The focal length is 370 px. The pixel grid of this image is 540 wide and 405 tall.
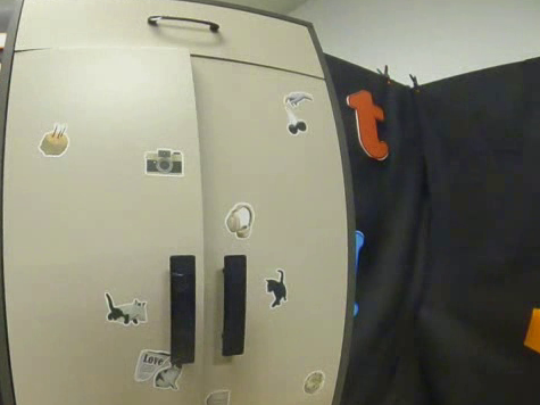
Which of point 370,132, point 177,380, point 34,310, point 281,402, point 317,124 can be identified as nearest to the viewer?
point 34,310

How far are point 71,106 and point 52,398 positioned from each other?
1.431ft

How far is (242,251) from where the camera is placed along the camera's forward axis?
483 millimetres

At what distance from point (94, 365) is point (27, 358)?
8.6 cm

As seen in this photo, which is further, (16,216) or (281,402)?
(281,402)

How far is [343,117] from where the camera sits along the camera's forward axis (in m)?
1.181

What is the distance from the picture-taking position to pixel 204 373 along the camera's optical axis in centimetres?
43.1

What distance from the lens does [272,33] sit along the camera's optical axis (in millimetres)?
611

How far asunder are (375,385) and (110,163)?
1232 millimetres

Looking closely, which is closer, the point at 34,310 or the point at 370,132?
the point at 34,310

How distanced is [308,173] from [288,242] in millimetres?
125

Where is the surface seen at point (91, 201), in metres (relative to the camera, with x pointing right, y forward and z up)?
(-0.210, 0.395, 0.005)

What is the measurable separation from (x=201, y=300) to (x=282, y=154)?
266 mm

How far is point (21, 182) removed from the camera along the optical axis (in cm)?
35.7

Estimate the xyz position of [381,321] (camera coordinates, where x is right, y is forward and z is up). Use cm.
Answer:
(41.6, 117.0, -42.5)

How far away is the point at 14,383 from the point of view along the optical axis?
30.6 cm

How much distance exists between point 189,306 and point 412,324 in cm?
110.8

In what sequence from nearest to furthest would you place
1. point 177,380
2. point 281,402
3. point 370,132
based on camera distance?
point 177,380 < point 281,402 < point 370,132

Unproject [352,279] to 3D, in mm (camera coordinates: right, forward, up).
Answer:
(140, 568, -129)

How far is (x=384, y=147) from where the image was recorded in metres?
1.252

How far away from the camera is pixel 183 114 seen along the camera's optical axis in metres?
0.476

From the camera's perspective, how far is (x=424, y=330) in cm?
119.5

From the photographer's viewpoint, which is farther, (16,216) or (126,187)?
(126,187)
